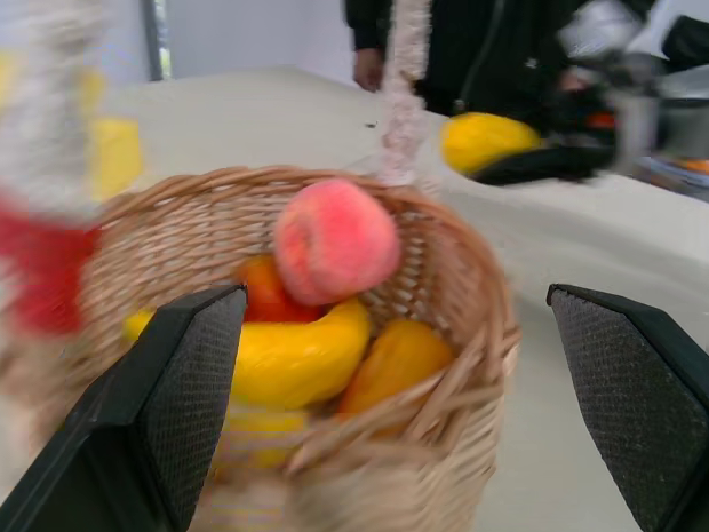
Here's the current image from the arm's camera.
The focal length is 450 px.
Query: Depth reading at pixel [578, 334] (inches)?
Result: 3.6 in.
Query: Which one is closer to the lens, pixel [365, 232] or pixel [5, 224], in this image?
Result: Pixel [5, 224].
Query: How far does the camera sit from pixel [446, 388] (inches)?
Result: 5.0 in.
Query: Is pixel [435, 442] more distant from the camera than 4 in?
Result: Yep.
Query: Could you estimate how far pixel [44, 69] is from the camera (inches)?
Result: 3.4 in.
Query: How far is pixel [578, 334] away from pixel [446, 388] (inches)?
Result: 1.8 in.
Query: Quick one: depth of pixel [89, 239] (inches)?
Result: 4.1 in.
